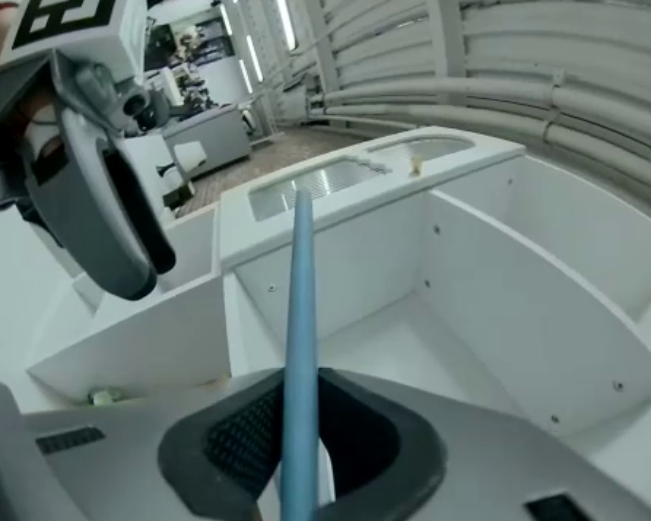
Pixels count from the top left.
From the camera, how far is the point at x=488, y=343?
~30.3 cm
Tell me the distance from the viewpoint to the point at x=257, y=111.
~264.5 cm
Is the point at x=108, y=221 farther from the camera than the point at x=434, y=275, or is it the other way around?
the point at x=434, y=275
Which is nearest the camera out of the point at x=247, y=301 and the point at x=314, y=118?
the point at x=247, y=301
